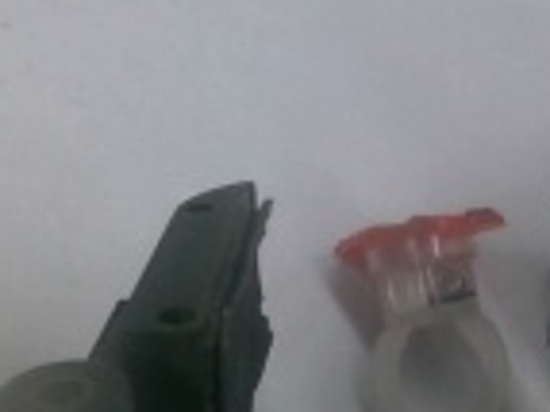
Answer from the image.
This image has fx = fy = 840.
**please estimate depth for the spot at pixel column 390, row 379**
Around 12.4 cm

**Let me check the distance from the spot at pixel column 232, row 317 to the spot at pixel column 409, row 360.**
Around 5.6 cm

**Please identify which of the spot at pixel column 232, row 317 and the spot at pixel column 317, row 271 is nearest the camera.**
The spot at pixel column 232, row 317

**If I'm looking through this camera, how far away is the spot at pixel column 486, row 360?**
Around 12.5 cm

